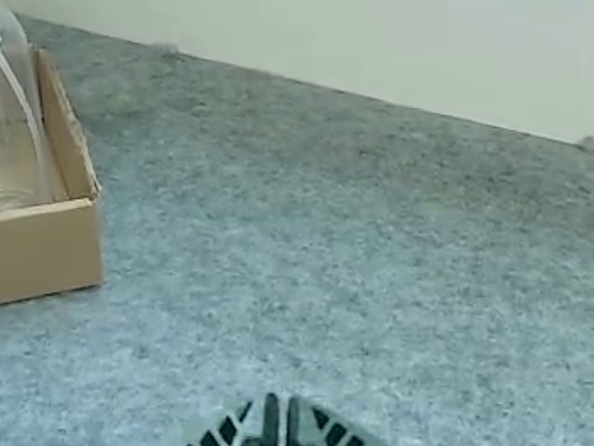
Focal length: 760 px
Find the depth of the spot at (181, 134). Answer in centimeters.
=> Roughly 41.7 centimeters.
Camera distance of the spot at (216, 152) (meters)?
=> Roughly 0.402 meters.
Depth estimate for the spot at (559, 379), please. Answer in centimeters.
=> Roughly 28.5 centimeters.
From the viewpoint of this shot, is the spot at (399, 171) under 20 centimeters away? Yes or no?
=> No.
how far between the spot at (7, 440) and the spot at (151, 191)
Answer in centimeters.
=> Roughly 15.1 centimeters.
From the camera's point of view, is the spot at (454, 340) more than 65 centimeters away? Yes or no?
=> No.
